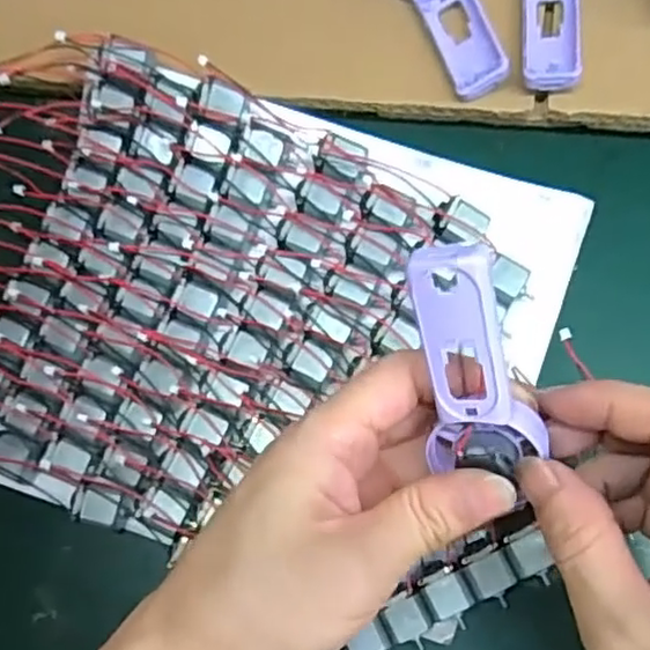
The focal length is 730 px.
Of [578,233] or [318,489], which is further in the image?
[578,233]

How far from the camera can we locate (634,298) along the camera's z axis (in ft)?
1.103

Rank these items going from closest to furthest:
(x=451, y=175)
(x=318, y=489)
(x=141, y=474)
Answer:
(x=318, y=489)
(x=141, y=474)
(x=451, y=175)

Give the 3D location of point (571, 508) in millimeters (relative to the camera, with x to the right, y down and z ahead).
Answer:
(75, 56, 215)

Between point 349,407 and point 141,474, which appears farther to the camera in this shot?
point 141,474

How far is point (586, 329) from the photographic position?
1.097ft

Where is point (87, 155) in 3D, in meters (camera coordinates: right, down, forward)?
(-0.110, -0.075, 0.367)

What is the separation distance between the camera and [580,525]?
0.212 meters

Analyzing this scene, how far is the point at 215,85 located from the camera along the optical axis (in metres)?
0.358

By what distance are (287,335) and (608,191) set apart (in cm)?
16.2

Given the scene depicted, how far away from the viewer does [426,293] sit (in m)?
0.213

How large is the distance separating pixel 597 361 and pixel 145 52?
0.246m

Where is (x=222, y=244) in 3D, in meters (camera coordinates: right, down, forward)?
(-0.046, -0.034, 0.350)

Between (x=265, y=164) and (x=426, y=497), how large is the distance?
0.623ft

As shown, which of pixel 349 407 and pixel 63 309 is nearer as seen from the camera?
pixel 349 407

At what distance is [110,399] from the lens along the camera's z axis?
331 millimetres

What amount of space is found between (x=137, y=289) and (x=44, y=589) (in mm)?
144

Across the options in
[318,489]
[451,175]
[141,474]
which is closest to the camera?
[318,489]

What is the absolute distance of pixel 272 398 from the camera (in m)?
0.324

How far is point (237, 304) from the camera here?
34.0 centimetres

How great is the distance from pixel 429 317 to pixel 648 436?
7.4 centimetres

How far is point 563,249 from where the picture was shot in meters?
0.343

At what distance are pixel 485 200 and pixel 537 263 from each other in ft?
0.120
